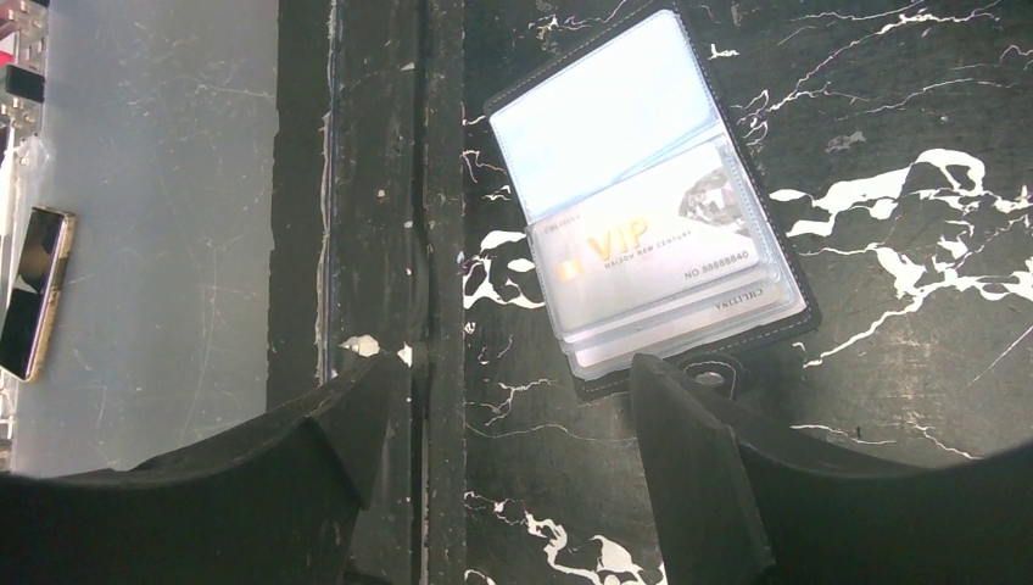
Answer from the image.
Input: If you faced the camera, which of your ears, left or right, would be farther from the small black bifold card holder at column 673, row 280?
a) left
b) right
Output: b) right
Input: Want the small black bifold card holder at column 673, row 280 farther from the image centre? Push it from which side, left or right?
a) left
b) right
Output: a) left
